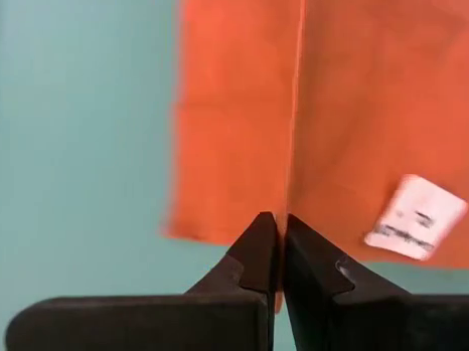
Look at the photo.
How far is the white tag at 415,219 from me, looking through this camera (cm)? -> 22.6 cm.
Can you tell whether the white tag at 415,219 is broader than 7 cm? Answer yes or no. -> No
